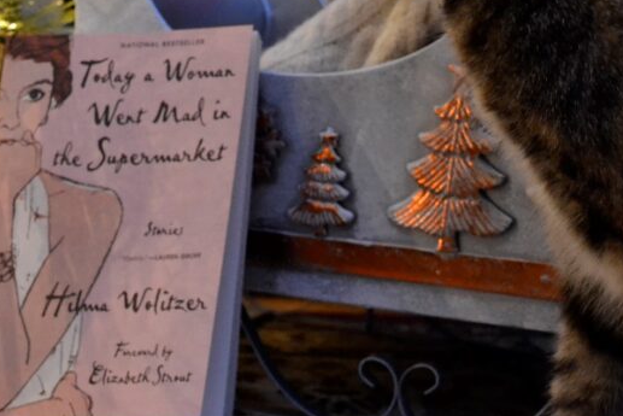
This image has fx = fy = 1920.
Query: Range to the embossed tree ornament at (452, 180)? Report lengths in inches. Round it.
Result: 39 in.
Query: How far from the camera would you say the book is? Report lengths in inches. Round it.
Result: It's roughly 39 in from the lens.
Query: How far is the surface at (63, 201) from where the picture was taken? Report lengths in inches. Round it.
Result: Around 40 in.
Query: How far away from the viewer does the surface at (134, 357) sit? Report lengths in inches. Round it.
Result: Maybe 39 in.
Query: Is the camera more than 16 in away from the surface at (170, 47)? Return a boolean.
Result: True
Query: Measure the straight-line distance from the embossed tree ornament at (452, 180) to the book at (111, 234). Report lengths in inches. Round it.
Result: approx 7 in
